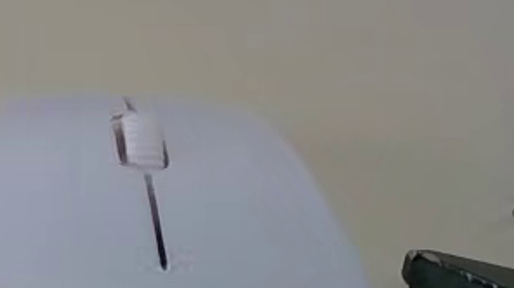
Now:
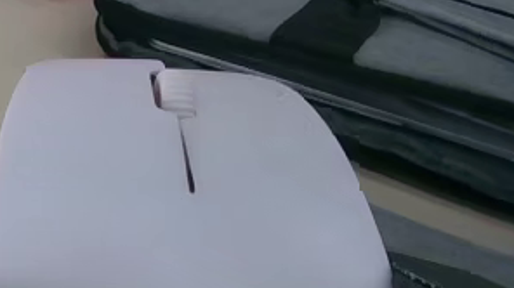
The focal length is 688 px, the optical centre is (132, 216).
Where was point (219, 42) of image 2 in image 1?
out of view
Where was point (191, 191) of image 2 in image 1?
moved
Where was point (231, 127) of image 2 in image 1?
moved
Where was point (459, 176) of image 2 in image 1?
out of view
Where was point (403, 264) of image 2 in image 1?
on the gripper
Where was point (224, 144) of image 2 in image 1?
moved
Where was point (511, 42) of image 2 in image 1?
out of view
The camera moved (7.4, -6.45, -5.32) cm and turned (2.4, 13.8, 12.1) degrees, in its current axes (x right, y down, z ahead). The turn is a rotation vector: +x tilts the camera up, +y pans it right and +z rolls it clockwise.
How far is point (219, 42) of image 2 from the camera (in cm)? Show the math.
Same point in image 1: out of view, so can't triangulate
Depth ≈ 32.9 cm
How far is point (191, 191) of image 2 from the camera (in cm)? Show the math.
Same point in image 1: it moved, so can't triangulate
Depth ≈ 9.1 cm
